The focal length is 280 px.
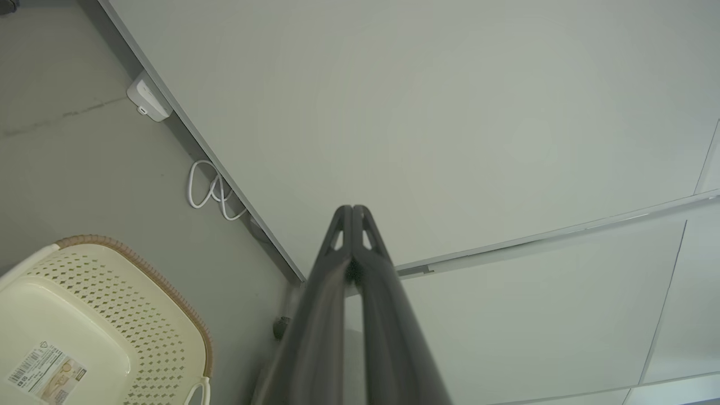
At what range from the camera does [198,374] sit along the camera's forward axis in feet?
1.35

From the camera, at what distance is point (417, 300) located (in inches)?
38.53

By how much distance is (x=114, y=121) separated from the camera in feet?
1.78

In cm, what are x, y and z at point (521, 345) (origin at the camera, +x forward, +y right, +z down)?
(111.4, 67.8, 64.0)

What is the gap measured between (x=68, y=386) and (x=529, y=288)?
1.15m

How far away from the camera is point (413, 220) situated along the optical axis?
78.6 cm

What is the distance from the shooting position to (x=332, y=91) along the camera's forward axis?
0.60m

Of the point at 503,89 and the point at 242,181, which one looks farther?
the point at 242,181

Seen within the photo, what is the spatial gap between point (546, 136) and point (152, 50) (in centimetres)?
89.9

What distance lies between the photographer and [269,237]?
841mm

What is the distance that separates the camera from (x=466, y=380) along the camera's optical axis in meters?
1.30

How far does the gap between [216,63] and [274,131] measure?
7.18 inches

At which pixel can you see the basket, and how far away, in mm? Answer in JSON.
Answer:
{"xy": [90, 281], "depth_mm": 378}

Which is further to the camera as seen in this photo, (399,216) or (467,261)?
(467,261)

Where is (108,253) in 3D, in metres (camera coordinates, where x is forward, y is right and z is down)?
(0.349, -0.332, 0.080)

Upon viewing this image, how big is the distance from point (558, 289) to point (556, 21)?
2.743 ft

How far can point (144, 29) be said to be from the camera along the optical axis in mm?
537
